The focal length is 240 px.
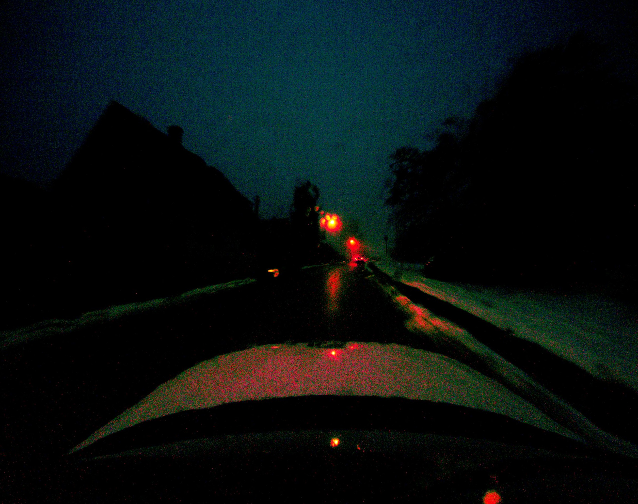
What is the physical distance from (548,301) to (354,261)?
40.8 meters

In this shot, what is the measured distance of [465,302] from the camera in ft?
19.2

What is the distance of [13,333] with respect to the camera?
4347mm

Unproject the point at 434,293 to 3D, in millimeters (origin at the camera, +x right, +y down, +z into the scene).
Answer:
(3505, 1325, 7529)

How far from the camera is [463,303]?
231 inches

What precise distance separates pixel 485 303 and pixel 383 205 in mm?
8315

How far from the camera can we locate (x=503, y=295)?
6.74 metres

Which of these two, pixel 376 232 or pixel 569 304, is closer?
pixel 569 304

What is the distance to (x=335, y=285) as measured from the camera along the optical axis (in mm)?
11150

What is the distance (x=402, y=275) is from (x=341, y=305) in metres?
6.81

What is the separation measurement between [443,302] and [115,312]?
28.1ft

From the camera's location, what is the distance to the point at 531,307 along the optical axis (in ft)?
17.1

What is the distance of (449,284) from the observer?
8972 millimetres

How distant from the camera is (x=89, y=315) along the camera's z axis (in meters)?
5.65

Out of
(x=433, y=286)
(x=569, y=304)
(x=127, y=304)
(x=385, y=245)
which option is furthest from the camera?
(x=385, y=245)

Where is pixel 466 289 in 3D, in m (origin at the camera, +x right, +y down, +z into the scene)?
(4.54, 1.22, 7.59)

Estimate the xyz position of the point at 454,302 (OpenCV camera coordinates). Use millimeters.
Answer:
(3438, 1337, 6257)

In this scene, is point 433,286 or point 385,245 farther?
point 385,245

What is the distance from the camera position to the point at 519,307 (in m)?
5.18

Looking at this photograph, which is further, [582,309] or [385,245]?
[385,245]

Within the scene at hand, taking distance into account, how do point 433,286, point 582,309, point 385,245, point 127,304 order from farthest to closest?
point 385,245
point 433,286
point 127,304
point 582,309

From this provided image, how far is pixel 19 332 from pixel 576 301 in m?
12.3

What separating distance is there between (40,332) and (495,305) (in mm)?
9428
